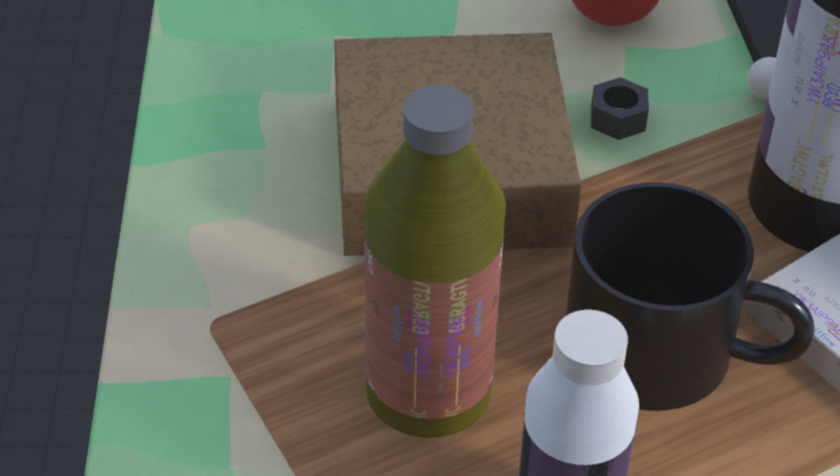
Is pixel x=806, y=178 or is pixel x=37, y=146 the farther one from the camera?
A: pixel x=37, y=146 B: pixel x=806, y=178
A: pixel x=37, y=146
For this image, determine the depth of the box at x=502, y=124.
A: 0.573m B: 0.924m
B: 0.924m
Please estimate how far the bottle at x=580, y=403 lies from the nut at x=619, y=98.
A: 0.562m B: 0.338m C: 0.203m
B: 0.338m
